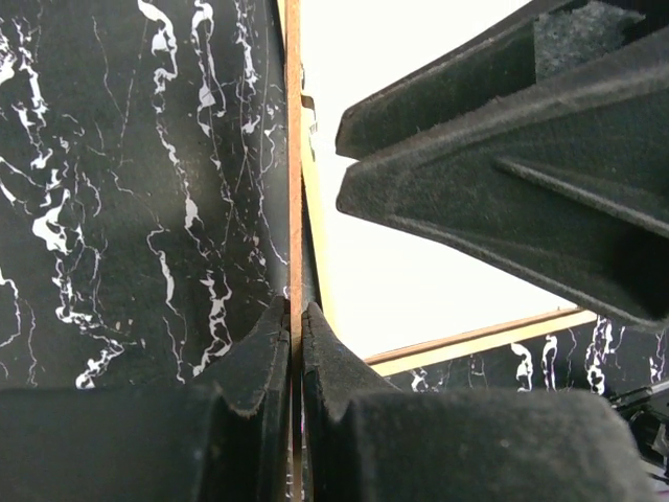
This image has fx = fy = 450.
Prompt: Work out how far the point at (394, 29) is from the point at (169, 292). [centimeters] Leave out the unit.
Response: 34.5

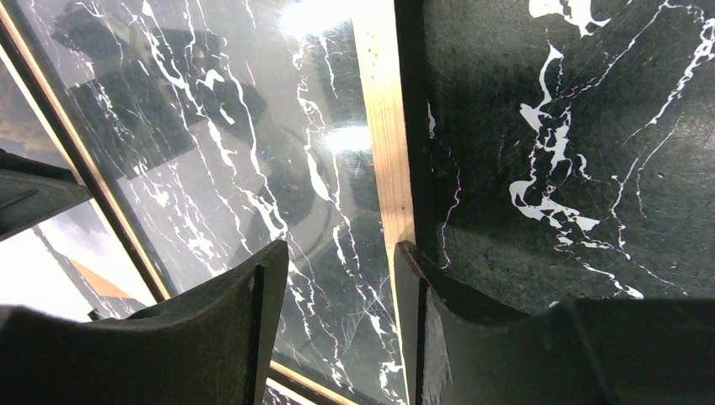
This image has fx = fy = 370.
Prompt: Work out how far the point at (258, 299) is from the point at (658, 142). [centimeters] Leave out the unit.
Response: 12.4

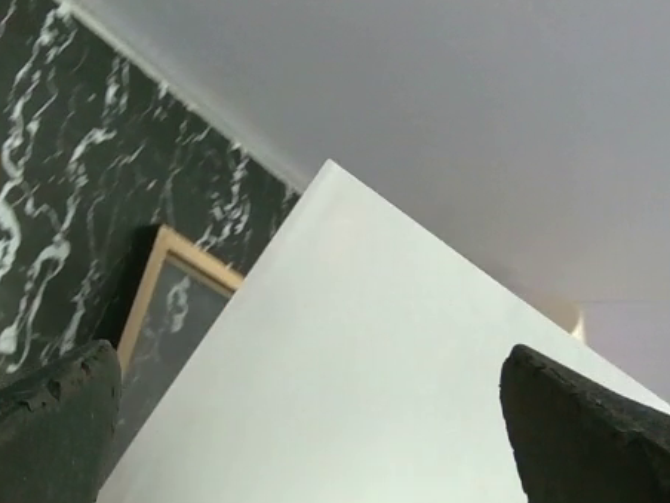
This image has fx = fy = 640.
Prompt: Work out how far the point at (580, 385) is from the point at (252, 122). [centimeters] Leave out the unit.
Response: 56.5

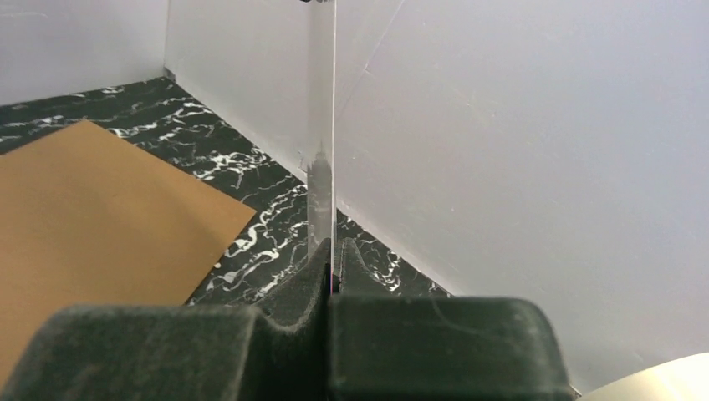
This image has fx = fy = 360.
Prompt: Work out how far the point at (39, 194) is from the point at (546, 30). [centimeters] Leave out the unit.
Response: 67.3

